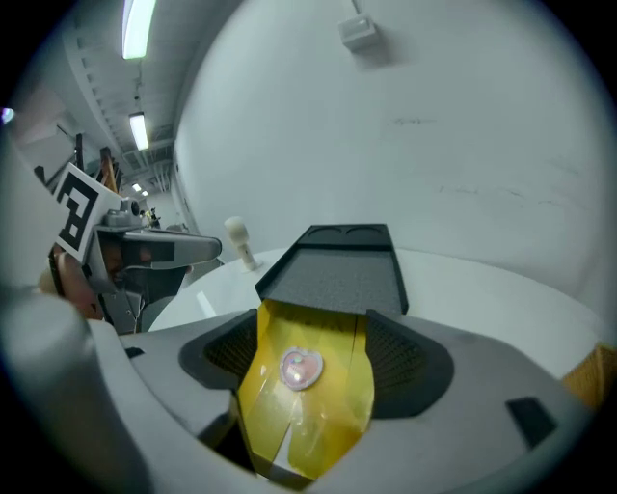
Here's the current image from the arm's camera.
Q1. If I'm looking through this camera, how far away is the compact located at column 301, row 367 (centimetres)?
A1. 15.7

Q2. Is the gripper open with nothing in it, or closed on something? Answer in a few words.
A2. Closed on something yellow

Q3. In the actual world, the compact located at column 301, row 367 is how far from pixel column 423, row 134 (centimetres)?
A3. 49.1

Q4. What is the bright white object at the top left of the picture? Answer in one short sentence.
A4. It is a lit ceiling light.

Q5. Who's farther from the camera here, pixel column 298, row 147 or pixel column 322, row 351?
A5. pixel column 298, row 147

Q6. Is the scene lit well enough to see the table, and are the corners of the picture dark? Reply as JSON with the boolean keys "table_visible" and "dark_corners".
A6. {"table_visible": true, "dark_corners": true}

